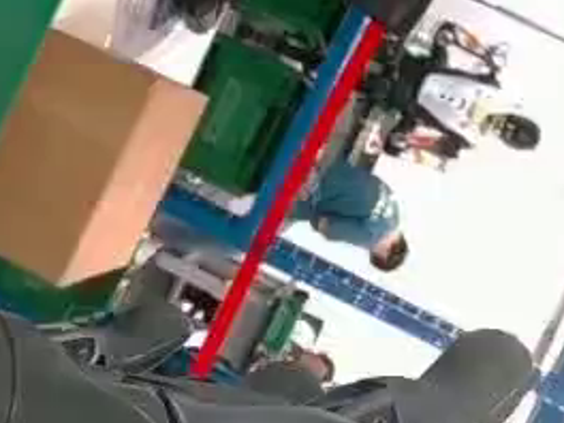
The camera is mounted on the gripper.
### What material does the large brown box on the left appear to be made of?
It appears to be made of cardboard.

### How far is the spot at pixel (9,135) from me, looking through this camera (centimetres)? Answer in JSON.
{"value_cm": 85.4}

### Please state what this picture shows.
The picture shows a tilted view of an indoor work area with containers, robotic equipment and people, with dark gripper parts along the bottom edge.

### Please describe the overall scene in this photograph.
The photograph shows a cluttered indoor workspace seen at a steep tilt, with a brown box and green containers on the left and a red bar running diagonally through the middle. A person in a dark teal shirt and a machine with white and black parts appear against a bright white area on the right. Dark gray gripper parts extend along the bottom edge.

